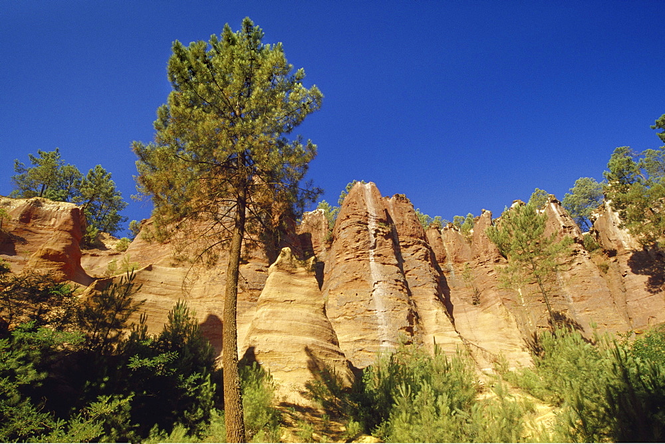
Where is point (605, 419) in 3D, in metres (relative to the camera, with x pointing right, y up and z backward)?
(6.05, -4.39, -7.03)

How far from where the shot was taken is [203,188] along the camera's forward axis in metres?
12.2

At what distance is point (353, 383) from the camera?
14.6m

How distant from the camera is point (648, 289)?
25453mm

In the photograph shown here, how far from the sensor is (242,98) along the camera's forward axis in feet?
40.4

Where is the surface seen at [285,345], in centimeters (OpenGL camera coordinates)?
(-219, -576, -1481)

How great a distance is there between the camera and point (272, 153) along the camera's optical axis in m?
11.7

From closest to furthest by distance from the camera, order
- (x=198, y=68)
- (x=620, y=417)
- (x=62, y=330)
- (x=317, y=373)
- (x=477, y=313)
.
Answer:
(x=620, y=417) < (x=62, y=330) < (x=198, y=68) < (x=317, y=373) < (x=477, y=313)

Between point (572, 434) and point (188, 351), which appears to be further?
point (188, 351)

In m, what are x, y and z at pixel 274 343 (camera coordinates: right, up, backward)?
(-2.71, -5.66, -14.79)

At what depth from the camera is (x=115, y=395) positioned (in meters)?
8.62

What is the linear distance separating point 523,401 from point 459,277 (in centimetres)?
2300

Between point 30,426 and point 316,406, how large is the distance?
8.75 m

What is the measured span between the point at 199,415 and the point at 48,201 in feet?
73.8

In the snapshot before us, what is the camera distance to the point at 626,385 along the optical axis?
6762 mm

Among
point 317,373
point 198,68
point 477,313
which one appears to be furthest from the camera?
point 477,313

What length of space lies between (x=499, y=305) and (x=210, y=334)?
79.5ft

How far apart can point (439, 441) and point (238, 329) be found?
12745mm

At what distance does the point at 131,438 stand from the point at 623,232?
37958 millimetres

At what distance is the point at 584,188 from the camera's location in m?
55.7

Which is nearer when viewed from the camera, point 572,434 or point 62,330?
point 572,434

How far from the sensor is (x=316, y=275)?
29.2 meters

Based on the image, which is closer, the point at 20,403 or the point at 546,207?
the point at 20,403
